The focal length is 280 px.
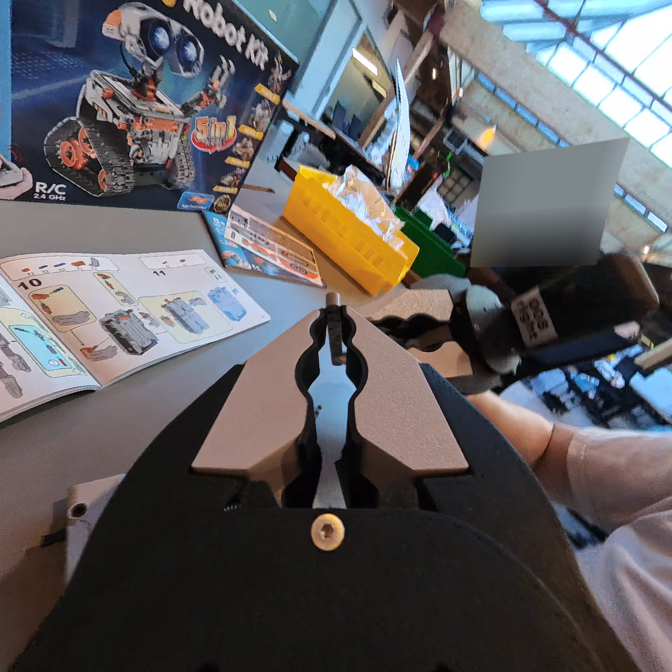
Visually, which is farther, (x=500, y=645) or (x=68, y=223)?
(x=68, y=223)

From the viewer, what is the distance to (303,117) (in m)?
2.422

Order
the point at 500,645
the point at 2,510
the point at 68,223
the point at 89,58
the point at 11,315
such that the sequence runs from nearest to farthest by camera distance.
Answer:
the point at 500,645
the point at 2,510
the point at 11,315
the point at 89,58
the point at 68,223

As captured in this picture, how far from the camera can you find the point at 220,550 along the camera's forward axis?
0.157 ft

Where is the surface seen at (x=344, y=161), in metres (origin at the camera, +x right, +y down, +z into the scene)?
(0.135, -2.747, 4.447)

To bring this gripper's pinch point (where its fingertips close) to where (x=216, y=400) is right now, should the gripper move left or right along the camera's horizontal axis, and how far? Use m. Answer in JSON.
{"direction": "left", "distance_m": 0.034}

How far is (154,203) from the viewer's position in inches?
13.61

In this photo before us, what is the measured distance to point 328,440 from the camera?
273 millimetres

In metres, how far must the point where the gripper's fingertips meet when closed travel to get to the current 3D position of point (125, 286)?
0.209

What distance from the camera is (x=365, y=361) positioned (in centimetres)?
9.6

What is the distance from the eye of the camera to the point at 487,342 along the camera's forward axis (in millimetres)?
212

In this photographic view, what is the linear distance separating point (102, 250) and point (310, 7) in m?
6.753

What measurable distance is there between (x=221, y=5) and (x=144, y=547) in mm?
386

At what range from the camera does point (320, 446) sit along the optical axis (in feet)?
0.863

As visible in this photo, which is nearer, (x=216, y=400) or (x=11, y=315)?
(x=216, y=400)

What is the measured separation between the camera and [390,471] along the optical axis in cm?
6.6

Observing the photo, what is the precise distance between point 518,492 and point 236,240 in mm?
429

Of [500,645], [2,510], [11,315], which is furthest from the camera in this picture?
[11,315]

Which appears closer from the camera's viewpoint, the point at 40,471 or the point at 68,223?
the point at 40,471

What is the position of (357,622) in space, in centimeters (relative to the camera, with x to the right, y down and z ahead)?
(0.3, 4.1, 4.1)

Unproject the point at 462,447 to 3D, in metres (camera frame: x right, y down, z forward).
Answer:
(0.031, 0.027, 0.068)

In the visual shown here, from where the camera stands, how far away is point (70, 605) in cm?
4.5

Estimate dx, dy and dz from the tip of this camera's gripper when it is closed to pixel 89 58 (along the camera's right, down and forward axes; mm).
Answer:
(-185, -195, 59)

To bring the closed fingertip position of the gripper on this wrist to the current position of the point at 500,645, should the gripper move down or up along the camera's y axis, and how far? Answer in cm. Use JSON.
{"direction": "down", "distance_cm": 5.7}

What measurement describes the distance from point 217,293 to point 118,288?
0.092m

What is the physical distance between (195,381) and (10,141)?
0.229 m

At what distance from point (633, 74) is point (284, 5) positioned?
5503mm
